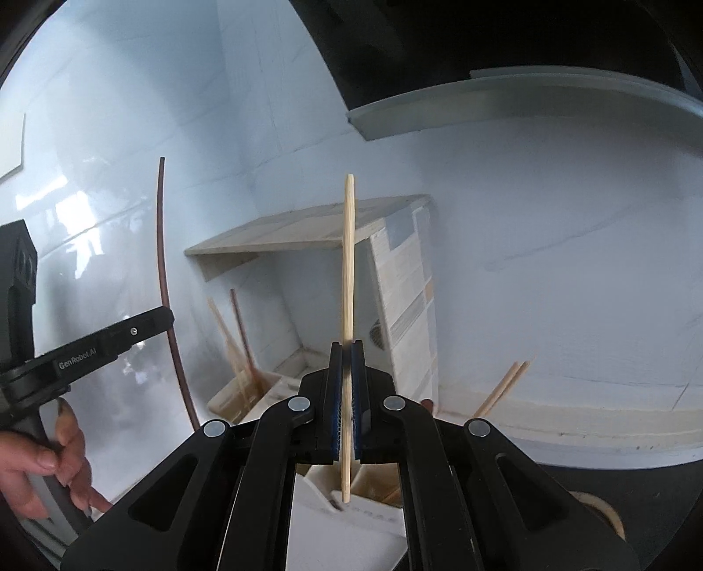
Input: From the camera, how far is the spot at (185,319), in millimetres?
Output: Around 341mm
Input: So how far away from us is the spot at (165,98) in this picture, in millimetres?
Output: Around 254mm
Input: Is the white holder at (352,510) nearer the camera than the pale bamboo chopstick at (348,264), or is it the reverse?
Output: The pale bamboo chopstick
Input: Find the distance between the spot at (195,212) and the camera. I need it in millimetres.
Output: Around 338mm
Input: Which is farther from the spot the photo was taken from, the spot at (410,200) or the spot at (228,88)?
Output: The spot at (228,88)
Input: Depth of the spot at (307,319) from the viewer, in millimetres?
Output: Around 478mm
